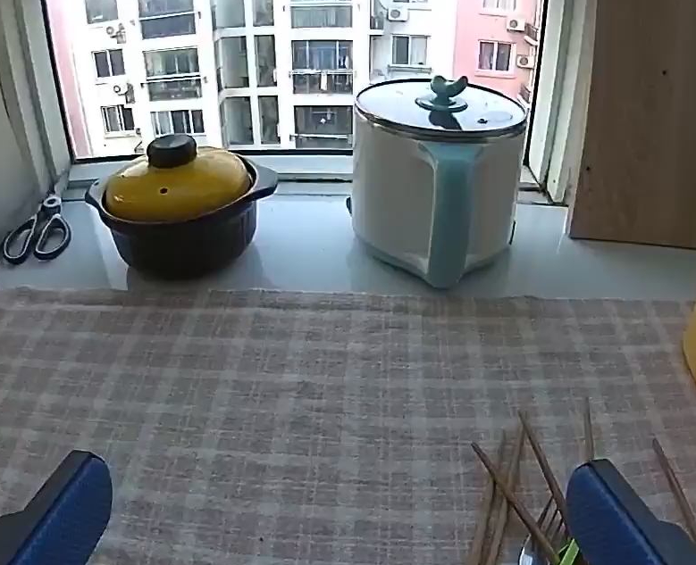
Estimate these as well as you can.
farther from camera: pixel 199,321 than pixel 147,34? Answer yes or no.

No.

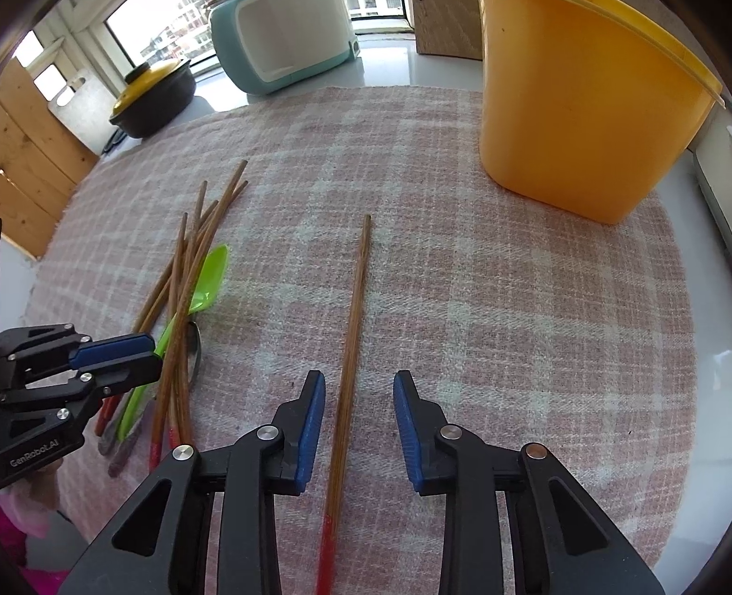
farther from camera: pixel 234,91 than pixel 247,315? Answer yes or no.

Yes.

